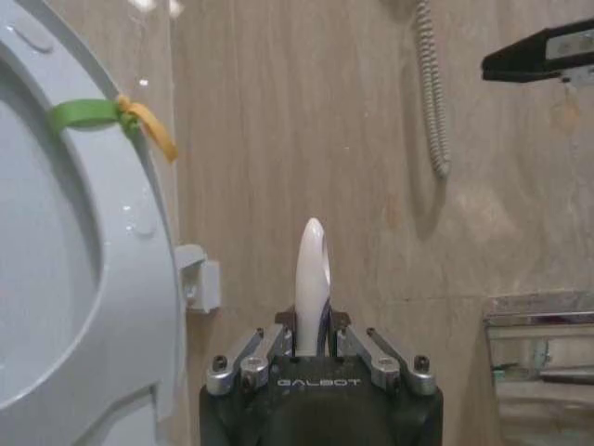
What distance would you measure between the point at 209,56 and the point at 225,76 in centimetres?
8.1

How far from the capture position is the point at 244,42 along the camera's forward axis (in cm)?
73.6

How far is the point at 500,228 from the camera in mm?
449

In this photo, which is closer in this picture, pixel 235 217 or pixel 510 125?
pixel 510 125

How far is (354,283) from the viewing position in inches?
22.48

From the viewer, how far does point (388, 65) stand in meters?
0.55

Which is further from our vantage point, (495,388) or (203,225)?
(203,225)

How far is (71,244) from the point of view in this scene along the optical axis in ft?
1.18

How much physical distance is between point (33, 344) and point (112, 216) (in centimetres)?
12.7

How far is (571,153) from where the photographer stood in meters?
0.41

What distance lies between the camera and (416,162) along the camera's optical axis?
20.35 inches

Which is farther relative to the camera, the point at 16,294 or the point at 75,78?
the point at 75,78

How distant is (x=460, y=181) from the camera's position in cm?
48.0

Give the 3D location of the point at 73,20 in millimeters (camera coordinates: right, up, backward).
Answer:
(-499, 334, -654)

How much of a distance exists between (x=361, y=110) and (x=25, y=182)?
510 millimetres

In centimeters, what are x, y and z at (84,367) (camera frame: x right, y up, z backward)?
(-22.3, -11.3, -30.6)

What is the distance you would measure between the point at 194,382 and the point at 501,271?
0.67 meters
